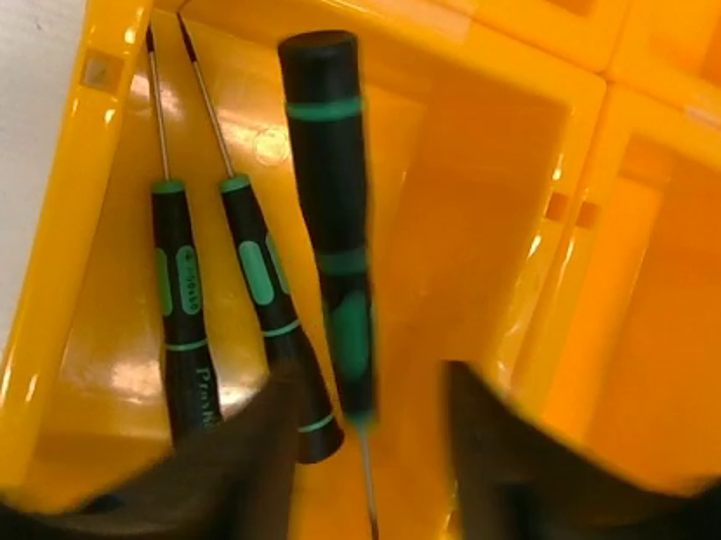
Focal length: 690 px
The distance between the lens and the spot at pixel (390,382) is 22 centimeters.
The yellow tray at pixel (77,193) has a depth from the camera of 13 centimeters.
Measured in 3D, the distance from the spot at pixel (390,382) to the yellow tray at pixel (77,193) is 13 centimeters.
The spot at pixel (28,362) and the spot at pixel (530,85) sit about 12 centimeters from each other.
